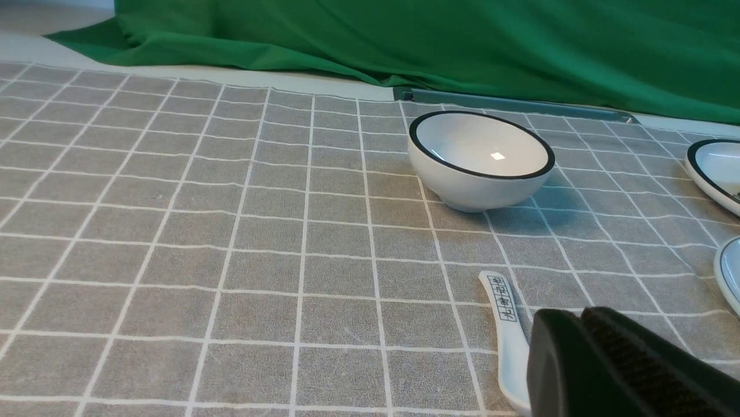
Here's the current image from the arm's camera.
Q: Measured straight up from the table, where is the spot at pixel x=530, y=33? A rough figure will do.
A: 78 mm.
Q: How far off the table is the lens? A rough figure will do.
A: 227 mm.
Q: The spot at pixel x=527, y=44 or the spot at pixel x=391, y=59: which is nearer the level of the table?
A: The spot at pixel x=391, y=59.
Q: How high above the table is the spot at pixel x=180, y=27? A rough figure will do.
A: 35 mm.
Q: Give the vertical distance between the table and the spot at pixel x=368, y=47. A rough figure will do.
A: 39 mm.
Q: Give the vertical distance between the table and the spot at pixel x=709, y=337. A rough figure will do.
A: 0 mm.
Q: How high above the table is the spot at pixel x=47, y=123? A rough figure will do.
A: 0 mm.
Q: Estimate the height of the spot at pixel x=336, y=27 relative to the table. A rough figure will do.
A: 56 mm.
